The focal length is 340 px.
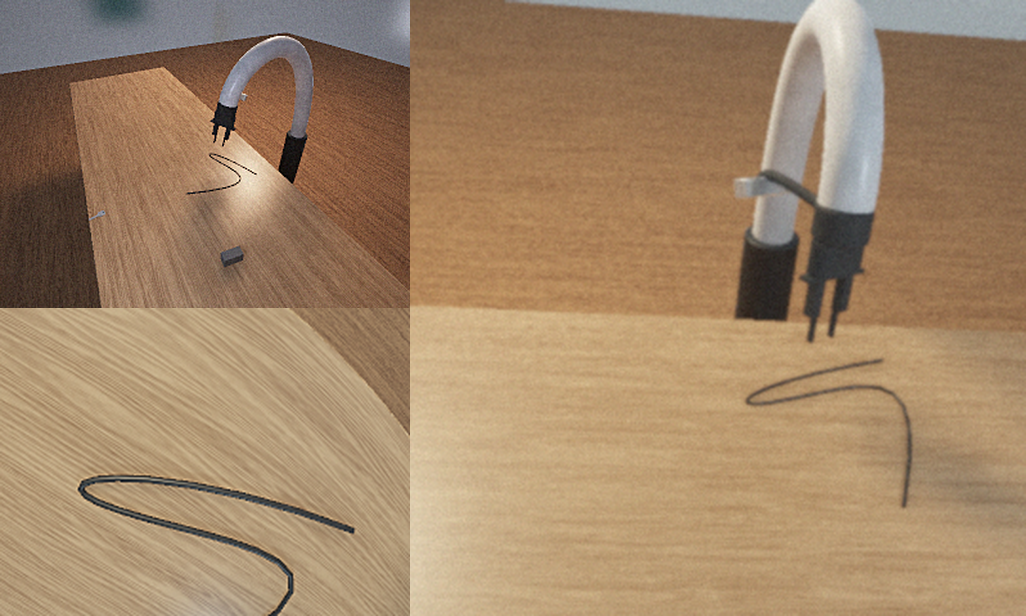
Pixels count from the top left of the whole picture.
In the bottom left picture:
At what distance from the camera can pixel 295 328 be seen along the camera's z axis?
21.3 cm

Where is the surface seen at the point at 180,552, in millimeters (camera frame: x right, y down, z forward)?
(-18, 70, 258)

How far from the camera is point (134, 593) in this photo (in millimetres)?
268

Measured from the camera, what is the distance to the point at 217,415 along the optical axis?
0.228m

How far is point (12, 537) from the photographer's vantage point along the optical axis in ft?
0.804

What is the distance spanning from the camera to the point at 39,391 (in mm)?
213

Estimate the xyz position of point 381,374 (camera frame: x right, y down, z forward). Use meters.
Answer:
(0.581, -0.293, 0.996)

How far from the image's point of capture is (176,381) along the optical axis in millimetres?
219

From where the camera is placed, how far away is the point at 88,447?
22.8cm

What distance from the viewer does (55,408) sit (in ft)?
0.714

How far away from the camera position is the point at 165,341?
0.211 metres

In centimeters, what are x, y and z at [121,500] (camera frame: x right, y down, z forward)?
(-6.1, 2.8, 24.1)
